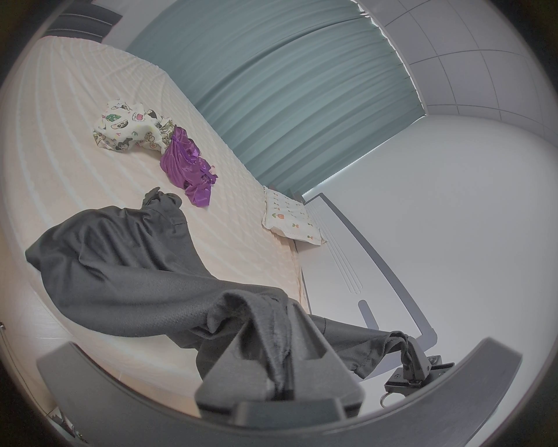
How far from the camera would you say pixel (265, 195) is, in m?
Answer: From where the picture was taken, pixel (265, 195) is about 1.29 m away.
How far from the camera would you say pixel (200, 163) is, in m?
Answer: From where the picture was taken, pixel (200, 163) is about 0.53 m away.
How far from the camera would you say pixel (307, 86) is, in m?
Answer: From where the picture was taken, pixel (307, 86) is about 1.25 m away.
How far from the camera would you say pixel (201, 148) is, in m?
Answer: From where the picture was taken, pixel (201, 148) is about 0.73 m away.
